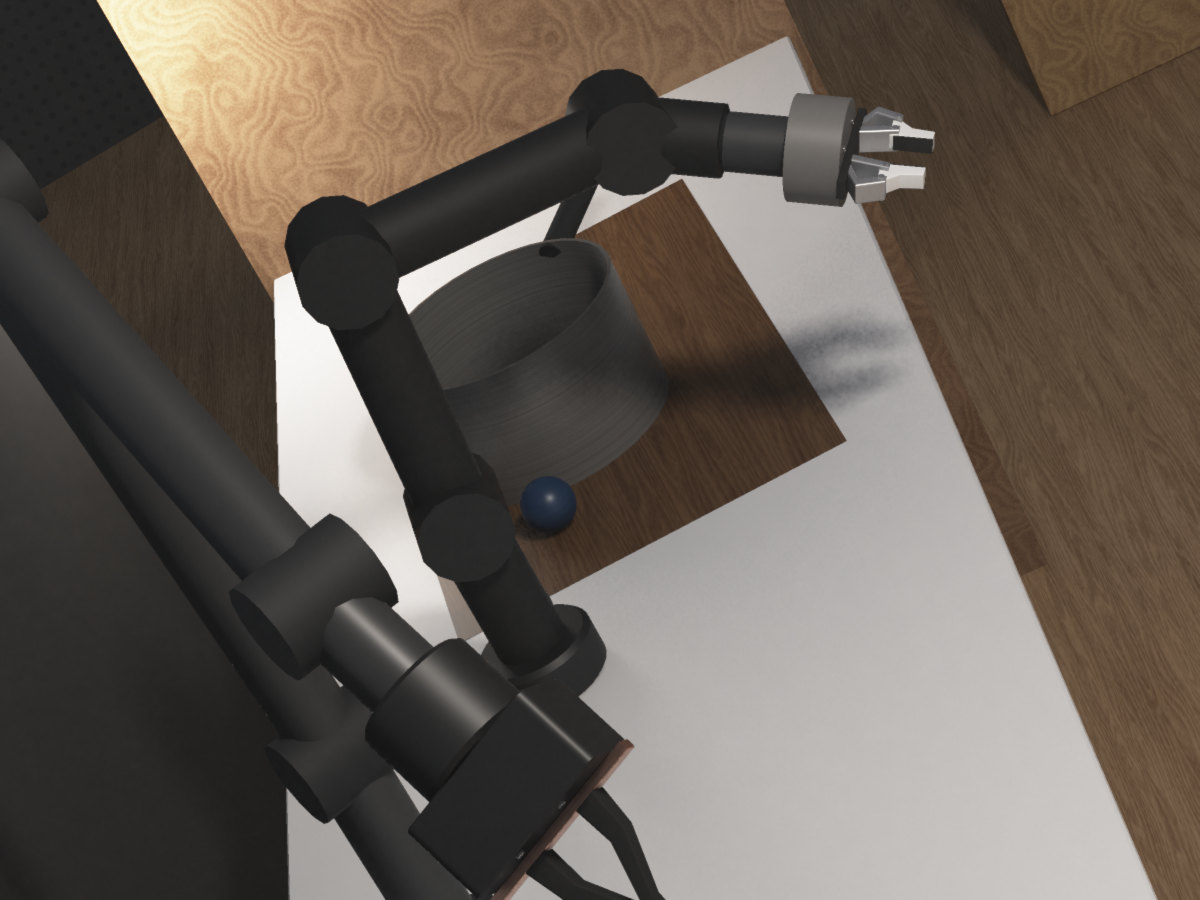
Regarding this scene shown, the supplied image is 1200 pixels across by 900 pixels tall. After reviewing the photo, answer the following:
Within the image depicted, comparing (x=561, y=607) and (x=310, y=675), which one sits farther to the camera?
(x=561, y=607)

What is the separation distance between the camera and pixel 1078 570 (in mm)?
3288

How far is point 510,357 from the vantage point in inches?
104.61

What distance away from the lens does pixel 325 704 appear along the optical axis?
192.5cm

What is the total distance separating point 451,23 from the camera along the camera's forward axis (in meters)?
2.99

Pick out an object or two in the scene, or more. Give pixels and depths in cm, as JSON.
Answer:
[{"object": "pot", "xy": [559, 384], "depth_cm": 246.4}]

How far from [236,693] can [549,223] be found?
0.53 metres

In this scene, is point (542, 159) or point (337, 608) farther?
point (542, 159)

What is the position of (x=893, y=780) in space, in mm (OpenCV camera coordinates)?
(182, 204, 2013)

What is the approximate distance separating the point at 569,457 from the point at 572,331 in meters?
0.10

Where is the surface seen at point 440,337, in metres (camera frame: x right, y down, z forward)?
(-0.129, -0.091, 2.624)

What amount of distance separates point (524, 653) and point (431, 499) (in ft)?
0.45

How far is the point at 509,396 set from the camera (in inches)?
96.80

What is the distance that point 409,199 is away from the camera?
2.13 metres

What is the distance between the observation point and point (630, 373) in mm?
2506

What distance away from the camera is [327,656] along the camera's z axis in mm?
1651

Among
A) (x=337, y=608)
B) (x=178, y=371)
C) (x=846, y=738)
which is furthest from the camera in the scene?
(x=178, y=371)

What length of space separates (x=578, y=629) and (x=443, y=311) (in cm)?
45.1
